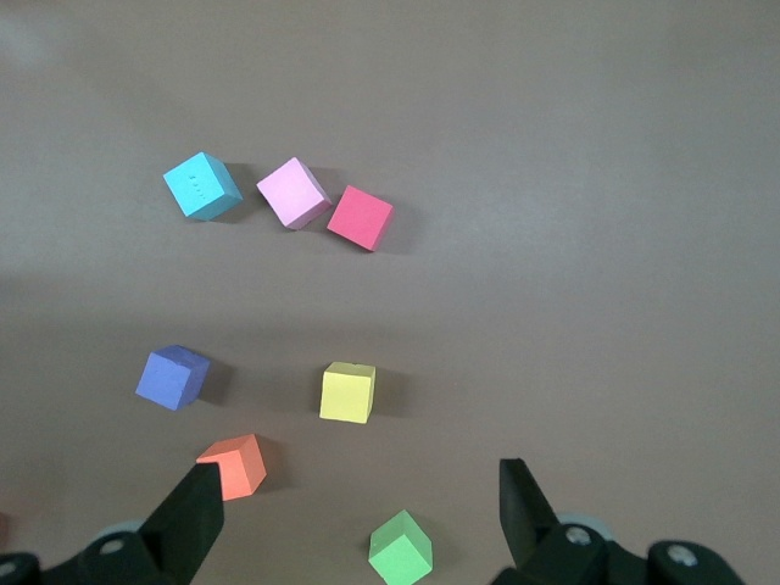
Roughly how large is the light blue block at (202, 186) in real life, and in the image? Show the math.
Actual size ≈ 7.4 cm
Edge pixels: (186, 160), (218, 213)
Size in the image = √((218 − 186)² + (213 − 160)²) = 62 px
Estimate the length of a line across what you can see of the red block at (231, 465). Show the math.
Actual size ≈ 7.9 cm
Edge pixels: (224, 440), (240, 496)
Size in the image = √((240 − 224)² + (496 − 440)²) = 58 px
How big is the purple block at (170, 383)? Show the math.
Actual size ≈ 7.9 cm
Edge pixels: (161, 405), (185, 349)
Size in the image = √((185 − 161)² + (405 − 349)²) = 61 px
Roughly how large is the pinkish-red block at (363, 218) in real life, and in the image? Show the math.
Actual size ≈ 6.3 cm
Edge pixels: (338, 206), (385, 229)
Size in the image = √((385 − 338)² + (229 − 206)²) = 52 px
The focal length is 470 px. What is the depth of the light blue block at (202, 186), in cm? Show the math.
Distance = focal length × actual size ÷ size in the image = 470 × 7.4 ÷ 62 = 56.1 cm
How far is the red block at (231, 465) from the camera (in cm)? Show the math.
Distance = focal length × actual size ÷ size in the image = 470 × 7.9 ÷ 58 = 64.0 cm
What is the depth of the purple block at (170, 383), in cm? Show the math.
Distance = focal length × actual size ÷ size in the image = 470 × 7.9 ÷ 61 = 60.9 cm
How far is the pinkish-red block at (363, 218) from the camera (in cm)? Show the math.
Distance = focal length × actual size ÷ size in the image = 470 × 6.3 ÷ 52 = 56.9 cm
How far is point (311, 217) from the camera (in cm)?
61.0
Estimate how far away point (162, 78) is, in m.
0.630
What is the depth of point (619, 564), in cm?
10.0
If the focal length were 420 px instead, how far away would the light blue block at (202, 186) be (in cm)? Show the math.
Distance = focal length × actual size ÷ size in the image = 420 × 7.4 ÷ 62 = 50.1 cm
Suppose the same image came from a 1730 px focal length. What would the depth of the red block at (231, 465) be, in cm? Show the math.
Distance = focal length × actual size ÷ size in the image = 1730 × 7.9 ÷ 58 = 235.6 cm
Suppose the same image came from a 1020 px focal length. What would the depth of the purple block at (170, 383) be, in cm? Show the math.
Distance = focal length × actual size ÷ size in the image = 1020 × 7.9 ÷ 61 = 132.1 cm
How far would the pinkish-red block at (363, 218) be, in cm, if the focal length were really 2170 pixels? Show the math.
Distance = focal length × actual size ÷ size in the image = 2170 × 6.3 ÷ 52 = 262.9 cm
